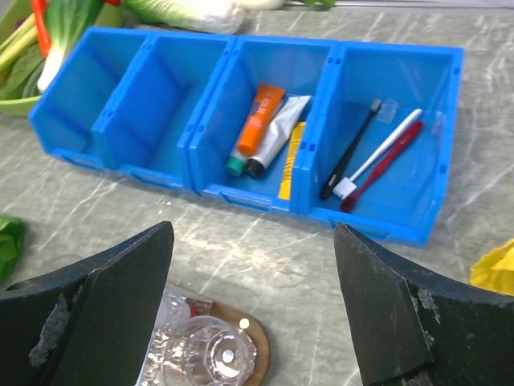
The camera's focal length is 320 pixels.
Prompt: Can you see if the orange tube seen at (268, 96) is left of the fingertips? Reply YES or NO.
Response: NO

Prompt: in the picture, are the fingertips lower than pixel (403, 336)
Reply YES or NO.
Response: NO

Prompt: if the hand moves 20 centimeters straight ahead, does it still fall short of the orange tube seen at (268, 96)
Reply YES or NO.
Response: YES

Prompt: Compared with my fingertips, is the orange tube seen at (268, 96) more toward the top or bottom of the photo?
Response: top

